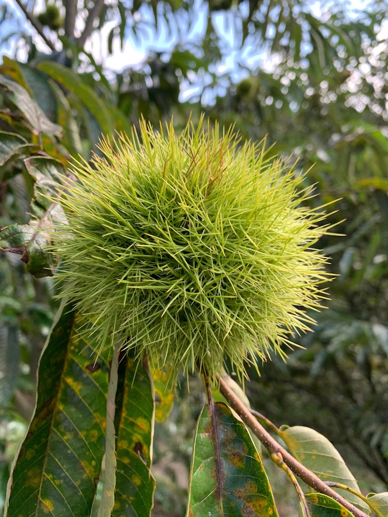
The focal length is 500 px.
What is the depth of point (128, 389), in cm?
15.7
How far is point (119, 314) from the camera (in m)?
0.144
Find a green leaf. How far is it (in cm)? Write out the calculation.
Location: (321, 458)
Endpoints: (283, 426), (366, 505)
Size in the image = √((366 − 283)² + (505 − 426)²) = 115 px
Actual size ≈ 3.7 cm
Distance = focal length × actual size ÷ size in the image = 500 × 3.7 ÷ 115 = 16.1 cm
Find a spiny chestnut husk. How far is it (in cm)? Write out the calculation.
Location: (192, 248)
Endpoints: (64, 195), (318, 302)
Size in the image = √((318 − 64)² + (302 − 195)²) = 276 px
Actual size ≈ 8.0 cm
Distance = focal length × actual size ÷ size in the image = 500 × 8.0 ÷ 276 = 14.5 cm
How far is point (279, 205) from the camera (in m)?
0.150
